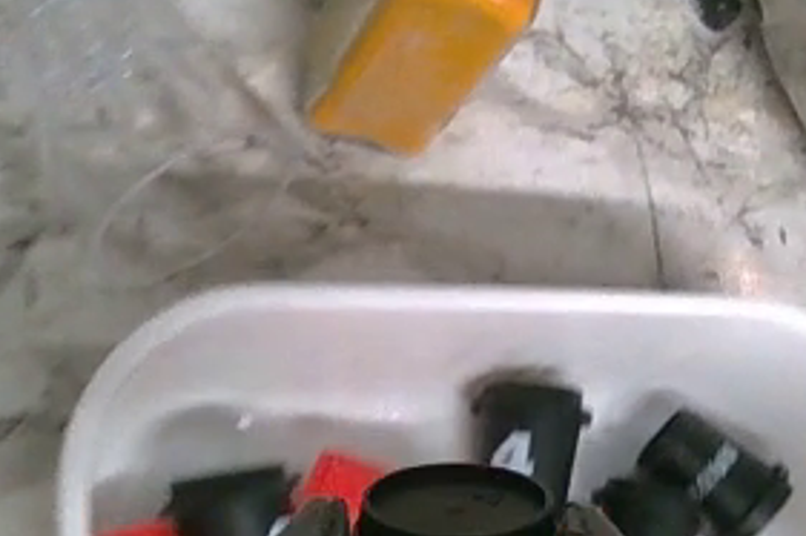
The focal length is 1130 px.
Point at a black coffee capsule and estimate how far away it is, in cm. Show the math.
Position in the image: (741, 488)
Edge pixels: (667, 426), (764, 523)
Apparent span = √((764 - 667)² + (523 - 426)²) = 137 px
Actual span ≈ 4.2 cm
Depth = focal length × actual span / apparent span = 1130 × 4.2 / 137 = 34.6 cm
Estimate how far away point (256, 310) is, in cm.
26.0
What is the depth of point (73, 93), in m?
0.322
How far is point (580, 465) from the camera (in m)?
0.358
